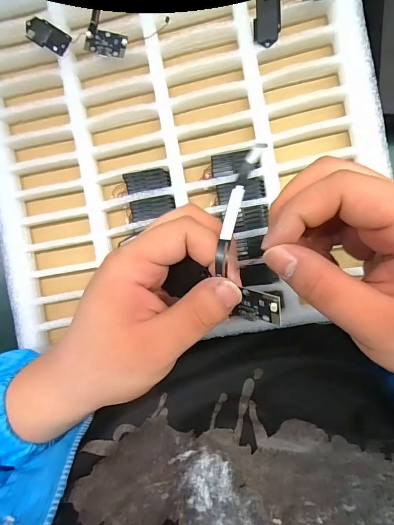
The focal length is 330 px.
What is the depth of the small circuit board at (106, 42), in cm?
28.6
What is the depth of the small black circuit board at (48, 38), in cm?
29.2
